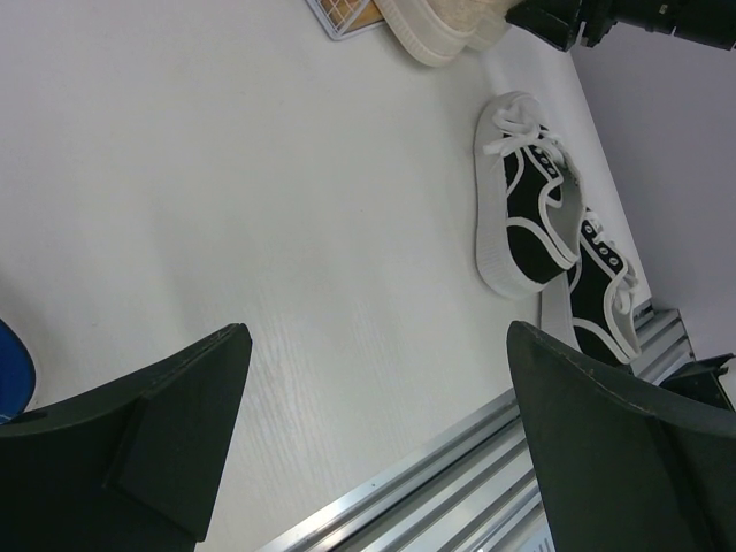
Input: What is the distance between the camera and the table at (377, 335)? Reply in plain English.
Output: The depth is 37.1 centimetres.
Input: what is distance between the surface at (618, 193) and the table at (377, 335)
Reply in plain English.
Output: It comes to 56.3 centimetres.
Input: which one closer to camera, the surface at (659, 159) or the surface at (652, 404)? Reply in plain English.
Output: the surface at (652, 404)
Input: Which lies at a shorter distance from the camera: the surface at (658, 413) or the surface at (618, 193)? Reply in plain English.
Output: The surface at (658, 413) is closer to the camera.
